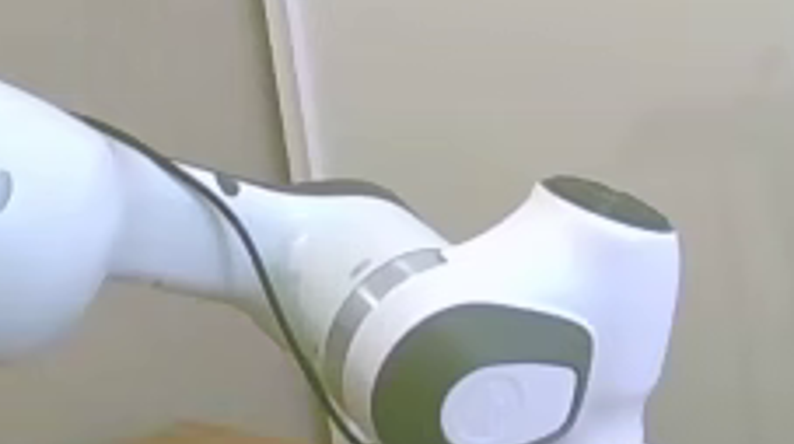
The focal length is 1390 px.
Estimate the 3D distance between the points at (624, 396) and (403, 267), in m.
0.128
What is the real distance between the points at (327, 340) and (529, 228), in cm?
10.7
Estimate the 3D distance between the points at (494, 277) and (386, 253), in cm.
5.6
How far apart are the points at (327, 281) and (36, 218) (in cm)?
19.8
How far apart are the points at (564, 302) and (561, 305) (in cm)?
0.2
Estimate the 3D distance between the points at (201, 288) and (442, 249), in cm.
12.0
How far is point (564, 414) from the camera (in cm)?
63.7
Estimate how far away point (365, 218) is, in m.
0.679
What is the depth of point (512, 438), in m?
0.627
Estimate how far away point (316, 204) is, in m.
0.690
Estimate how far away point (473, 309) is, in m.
0.607
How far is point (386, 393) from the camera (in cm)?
60.6
